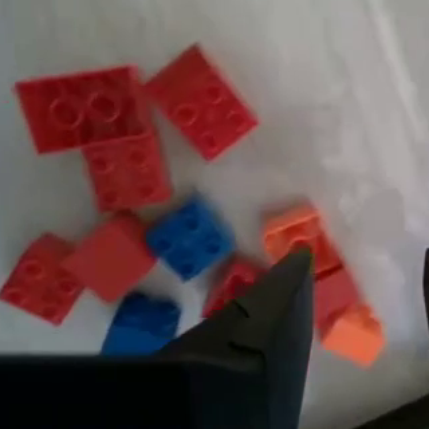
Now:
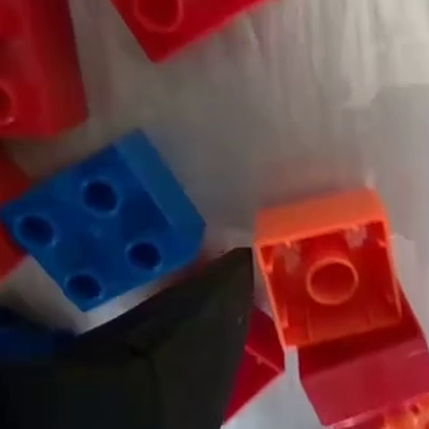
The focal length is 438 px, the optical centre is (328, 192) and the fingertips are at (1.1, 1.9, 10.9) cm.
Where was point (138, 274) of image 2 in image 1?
[210, 258]
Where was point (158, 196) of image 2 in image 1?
[215, 222]
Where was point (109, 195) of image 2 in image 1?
[194, 223]
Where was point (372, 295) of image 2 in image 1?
[320, 253]
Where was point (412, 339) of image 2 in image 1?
[340, 271]
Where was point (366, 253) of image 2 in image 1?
[313, 233]
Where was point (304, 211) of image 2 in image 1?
[282, 216]
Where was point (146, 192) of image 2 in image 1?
[210, 220]
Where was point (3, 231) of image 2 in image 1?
[149, 247]
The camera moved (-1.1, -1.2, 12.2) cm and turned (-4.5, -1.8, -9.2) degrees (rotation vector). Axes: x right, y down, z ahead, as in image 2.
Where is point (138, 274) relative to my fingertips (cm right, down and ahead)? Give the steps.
Same point in image 1: (210, 258)
Lens distortion: small
Without the rotation = (210, 258) rotated by (4.5, 1.8, 9.2) degrees = (219, 205)
Shift in x = 219 - 138 = 81 px
Pixels from centre = 219 - 328 = -109 px
Depth = (focal length * move right - pixels from centre * move ahead) / shift = (438 * (-1.1) - (-109) * 12.2) / 81 = (-481.8 - (-1329.8)) / 81 = 848 / 81 = 10.5 cm
Right of the camera = (x - centre x) * depth / focal length = (138 - 328) * 10.5 / 438 = -4.6 cm
Down from the camera = (y - centre y) * depth / focal length = (274 - 192) * 10.5 / 438 = 2.0 cm
From the fingertips = (right, down, depth) - fingertips = (-4.6, 2.0, 10.5) - (1.1, 1.9, 10.9) = (-5.7, 0.1, -0.4) cm
Between the fingers? no
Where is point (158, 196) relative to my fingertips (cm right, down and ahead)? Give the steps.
Same point in image 1: (215, 222)
Lens distortion: small
Without the rotation = (215, 222) rotated by (4.5, 1.8, 9.2) degrees = (229, 170)
Shift in x = 229 - 158 = 71 px
Pixels from centre = 229 - 328 = -99 px
Depth = (focal length * move right - pixels from centre * move ahead) / shift = (438 * (-1.1) - (-99) * 12.2) / 71 = (-481.8 - (-1207.8)) / 71 = 726 / 71 = 10.2 cm
Right of the camera = (x - centre x) * depth / focal length = (158 - 328) * 10.2 / 438 = -4.0 cm
Down from the camera = (y - centre y) * depth / focal length = (196 - 192) * 10.2 / 438 = 0.1 cm
From the fingertips = (right, down, depth) - fingertips = (-4.0, 0.1, 10.2) - (1.1, 1.9, 10.9) = (-5.1, -1.8, -0.7) cm
Between the fingers? no
